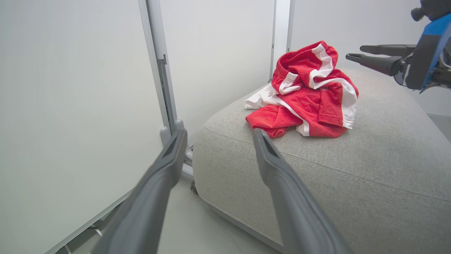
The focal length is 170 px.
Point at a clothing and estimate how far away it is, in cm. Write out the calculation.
Pixel: (309, 98)
Endpoints: (301, 48), (301, 135)
Size in pixels = 135 − 48 = 87 px
Real size ≈ 19.1 cm
Distance from the camera = focal length × real size ÷ size in pixels = 170 × 19.1 ÷ 87 = 37.3 cm
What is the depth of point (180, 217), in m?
0.583
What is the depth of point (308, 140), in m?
0.331
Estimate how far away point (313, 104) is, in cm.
34.0
